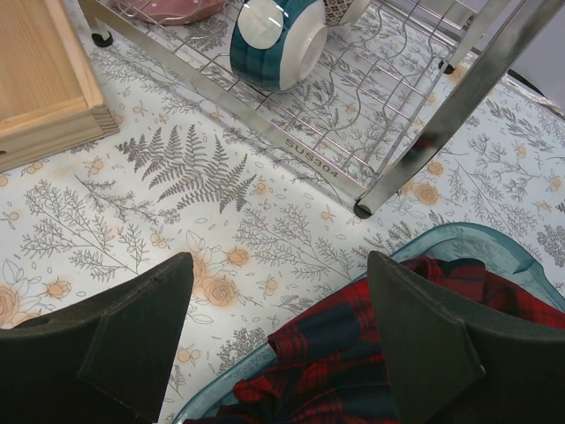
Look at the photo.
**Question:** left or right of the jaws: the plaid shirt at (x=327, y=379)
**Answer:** right

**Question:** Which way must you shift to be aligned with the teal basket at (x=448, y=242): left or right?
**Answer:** right

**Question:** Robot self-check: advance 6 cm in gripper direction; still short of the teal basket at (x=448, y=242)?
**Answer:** yes

